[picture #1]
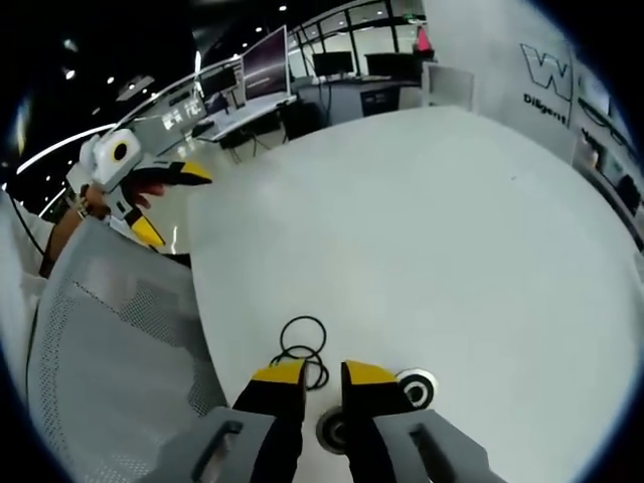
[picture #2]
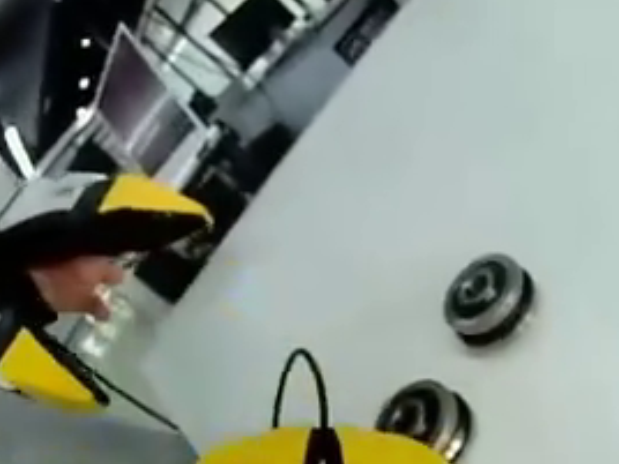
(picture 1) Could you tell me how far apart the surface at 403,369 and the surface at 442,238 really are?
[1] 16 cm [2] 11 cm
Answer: 1
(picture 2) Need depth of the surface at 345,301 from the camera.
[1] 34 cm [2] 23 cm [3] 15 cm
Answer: 1
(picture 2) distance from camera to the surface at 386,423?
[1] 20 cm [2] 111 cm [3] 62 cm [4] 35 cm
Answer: 1
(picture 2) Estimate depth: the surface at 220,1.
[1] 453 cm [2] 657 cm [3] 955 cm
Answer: 1
